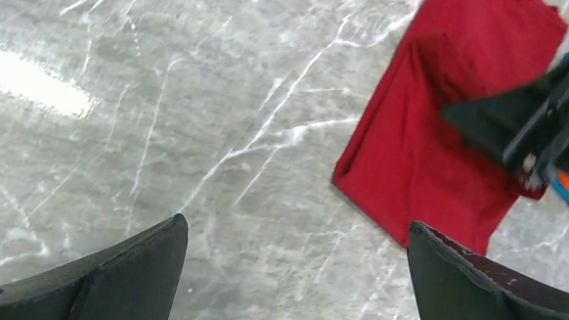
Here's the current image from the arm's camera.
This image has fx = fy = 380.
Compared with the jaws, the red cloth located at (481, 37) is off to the right.
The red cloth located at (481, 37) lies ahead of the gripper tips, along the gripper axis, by 34.8 cm.
